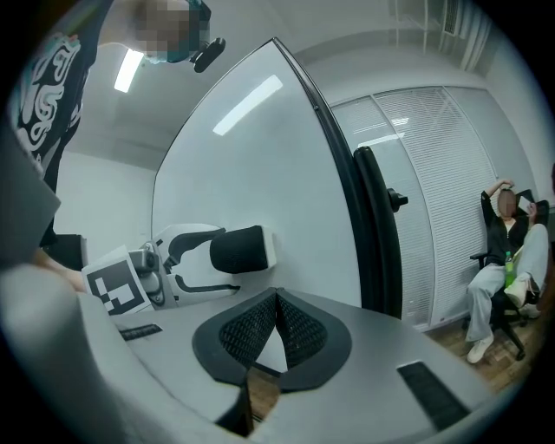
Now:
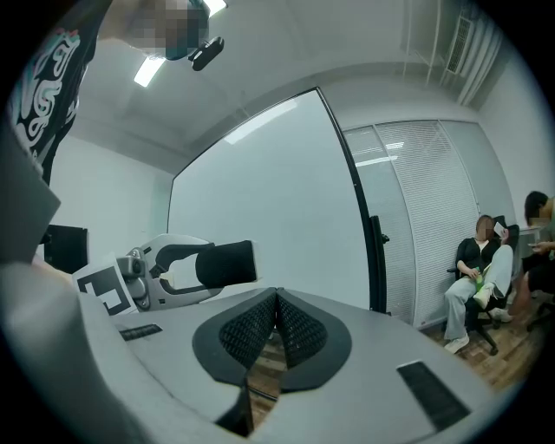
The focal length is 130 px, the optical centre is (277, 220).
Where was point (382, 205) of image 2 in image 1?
[395, 186]
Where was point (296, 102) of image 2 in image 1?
[252, 60]
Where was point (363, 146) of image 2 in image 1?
[367, 122]
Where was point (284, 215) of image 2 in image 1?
[223, 186]
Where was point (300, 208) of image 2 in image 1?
[239, 171]
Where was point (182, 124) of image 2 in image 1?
[174, 123]
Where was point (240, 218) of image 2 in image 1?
[189, 202]
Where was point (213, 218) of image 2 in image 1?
[174, 207]
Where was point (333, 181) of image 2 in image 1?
[284, 118]
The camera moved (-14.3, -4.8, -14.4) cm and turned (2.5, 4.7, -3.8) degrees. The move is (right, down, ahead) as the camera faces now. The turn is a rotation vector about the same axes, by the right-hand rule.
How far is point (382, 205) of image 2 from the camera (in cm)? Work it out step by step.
Same point in image 1: (395, 186)
Lens distortion: too large to triangulate
Estimated depth ≈ 106.7 cm
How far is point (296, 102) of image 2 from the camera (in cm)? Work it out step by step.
Same point in image 1: (252, 60)
Lens distortion: too large to triangulate
Estimated depth ≈ 41.9 cm
